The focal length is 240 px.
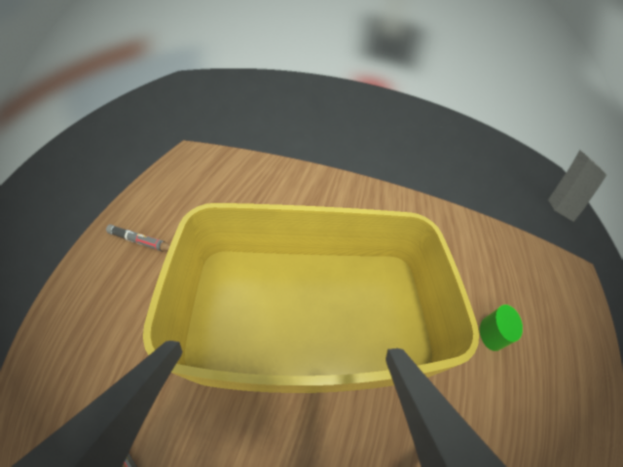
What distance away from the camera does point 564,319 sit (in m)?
0.18

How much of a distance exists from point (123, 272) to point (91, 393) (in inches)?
4.67

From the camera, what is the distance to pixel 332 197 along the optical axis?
277mm

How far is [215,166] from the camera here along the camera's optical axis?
30.2cm

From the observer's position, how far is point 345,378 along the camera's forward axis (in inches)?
3.98

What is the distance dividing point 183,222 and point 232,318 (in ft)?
0.26

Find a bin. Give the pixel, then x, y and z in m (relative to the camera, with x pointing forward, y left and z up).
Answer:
(308,298), at (0.188, 0.003, -0.051)

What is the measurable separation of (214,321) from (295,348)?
6.4 centimetres

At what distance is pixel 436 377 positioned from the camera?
14.9 centimetres

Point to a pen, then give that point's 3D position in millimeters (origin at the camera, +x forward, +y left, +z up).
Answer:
(138, 238), at (199, 171, -5)

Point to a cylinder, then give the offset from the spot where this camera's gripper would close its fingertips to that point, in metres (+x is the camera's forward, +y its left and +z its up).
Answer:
(500, 328), offset (0.078, -0.172, -0.039)

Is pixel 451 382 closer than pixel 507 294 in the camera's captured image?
Yes

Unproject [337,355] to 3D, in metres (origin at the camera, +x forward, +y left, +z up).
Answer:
(0.158, -0.018, -0.087)

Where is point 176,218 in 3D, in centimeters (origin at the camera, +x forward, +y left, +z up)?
(23.4, 14.6, 1.6)

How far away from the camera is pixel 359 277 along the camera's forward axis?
8.05 inches

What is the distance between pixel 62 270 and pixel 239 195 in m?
0.24

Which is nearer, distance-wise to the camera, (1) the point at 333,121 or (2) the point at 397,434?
(2) the point at 397,434

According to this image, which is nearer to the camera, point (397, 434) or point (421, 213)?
point (397, 434)

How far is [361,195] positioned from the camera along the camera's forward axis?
28.6 cm

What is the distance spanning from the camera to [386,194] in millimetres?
293
